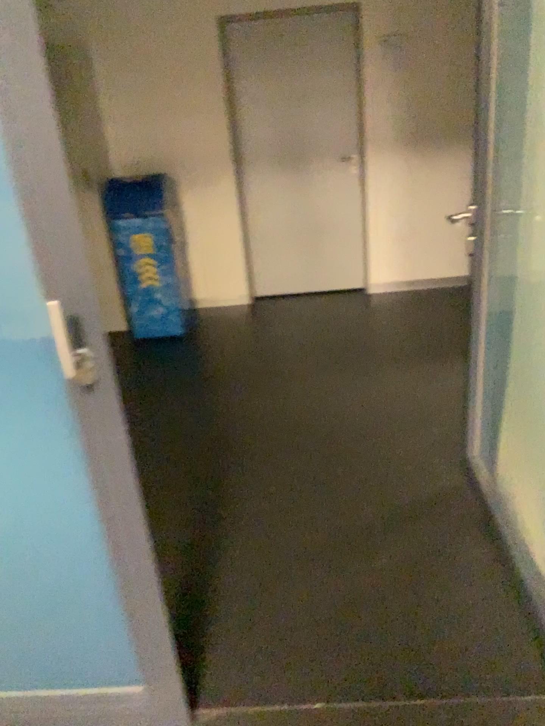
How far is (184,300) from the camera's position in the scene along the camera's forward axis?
4883 millimetres

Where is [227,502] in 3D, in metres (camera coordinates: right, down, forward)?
(-0.18, 0.59, 2.43)

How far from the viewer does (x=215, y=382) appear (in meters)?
3.53

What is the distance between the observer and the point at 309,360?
12.1 feet

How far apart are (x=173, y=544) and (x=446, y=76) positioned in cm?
365

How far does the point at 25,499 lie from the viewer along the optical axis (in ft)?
4.30

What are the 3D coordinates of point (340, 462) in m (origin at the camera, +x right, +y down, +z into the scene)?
(0.30, 0.46, 2.62)

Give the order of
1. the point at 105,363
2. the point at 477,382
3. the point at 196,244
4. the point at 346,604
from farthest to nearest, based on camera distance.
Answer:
1. the point at 196,244
2. the point at 477,382
3. the point at 346,604
4. the point at 105,363

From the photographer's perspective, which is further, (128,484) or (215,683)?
(215,683)

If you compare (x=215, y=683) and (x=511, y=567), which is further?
(x=511, y=567)

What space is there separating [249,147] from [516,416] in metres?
3.28

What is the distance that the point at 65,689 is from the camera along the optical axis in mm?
1536

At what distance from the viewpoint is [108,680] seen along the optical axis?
1650 mm

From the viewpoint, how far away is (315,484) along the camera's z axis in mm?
2484

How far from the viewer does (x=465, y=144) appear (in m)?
4.40

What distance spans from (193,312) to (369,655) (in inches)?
135

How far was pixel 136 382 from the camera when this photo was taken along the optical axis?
360 centimetres

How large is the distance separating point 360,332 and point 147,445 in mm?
1762

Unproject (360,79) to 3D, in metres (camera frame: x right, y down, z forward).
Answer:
(0.63, -1.93, 4.26)

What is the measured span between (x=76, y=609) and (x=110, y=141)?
3692 mm

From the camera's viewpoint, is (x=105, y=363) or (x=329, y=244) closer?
(x=105, y=363)

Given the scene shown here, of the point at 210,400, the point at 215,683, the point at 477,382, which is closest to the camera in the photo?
the point at 215,683

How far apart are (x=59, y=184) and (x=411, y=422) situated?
2.21 meters
